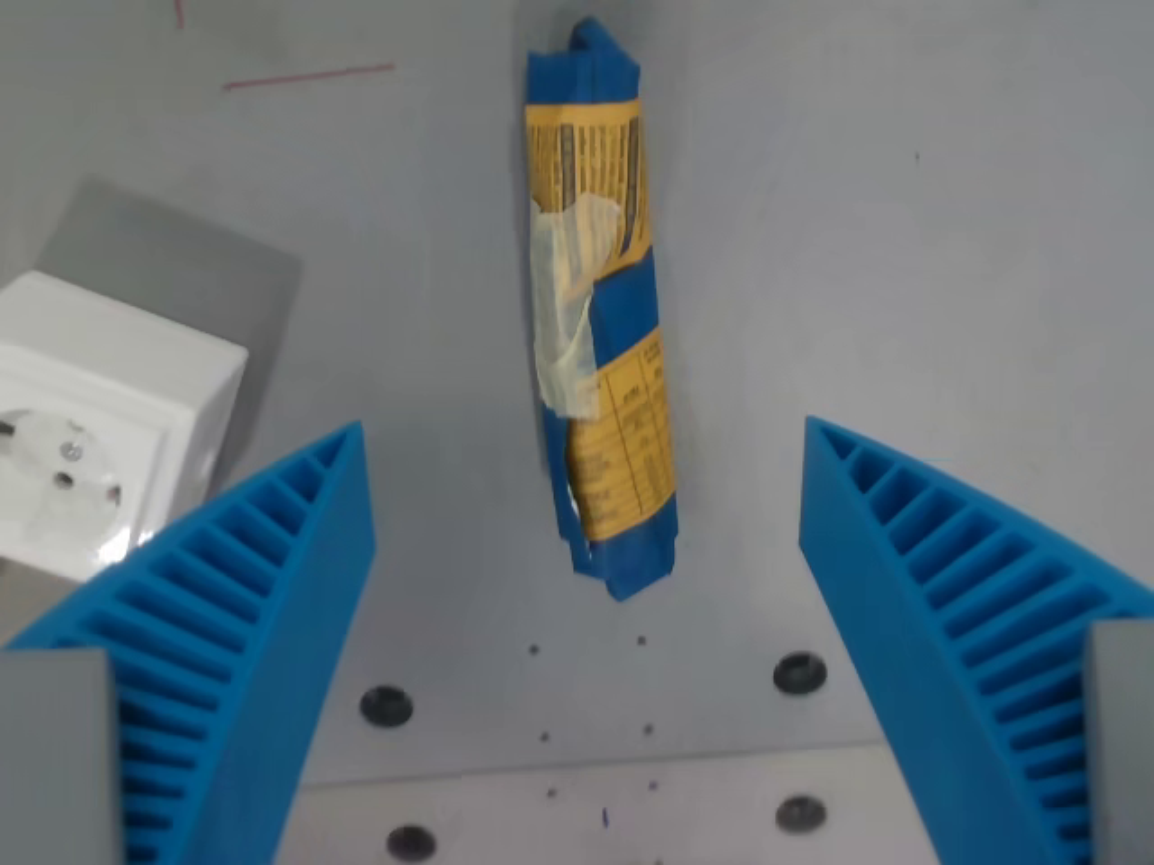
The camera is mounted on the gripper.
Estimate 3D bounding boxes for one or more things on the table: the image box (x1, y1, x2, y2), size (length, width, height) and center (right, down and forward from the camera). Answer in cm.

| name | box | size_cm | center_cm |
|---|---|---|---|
| blue and yellow wrapper | [527, 20, 678, 600] | [15.1, 3.4, 3.5] | [0.6, -3.0, 30.1] |

